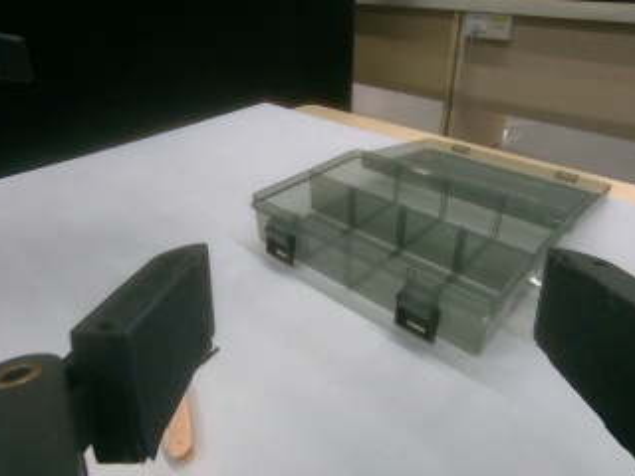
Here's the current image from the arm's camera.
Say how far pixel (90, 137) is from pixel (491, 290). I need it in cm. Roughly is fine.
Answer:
59 cm
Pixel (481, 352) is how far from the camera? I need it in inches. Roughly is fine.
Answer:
9 in
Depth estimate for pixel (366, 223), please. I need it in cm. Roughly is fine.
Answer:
35 cm
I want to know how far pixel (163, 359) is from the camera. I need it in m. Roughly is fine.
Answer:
0.07 m
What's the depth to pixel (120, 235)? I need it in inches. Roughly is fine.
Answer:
14 in
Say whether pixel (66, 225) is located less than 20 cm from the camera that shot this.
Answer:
no
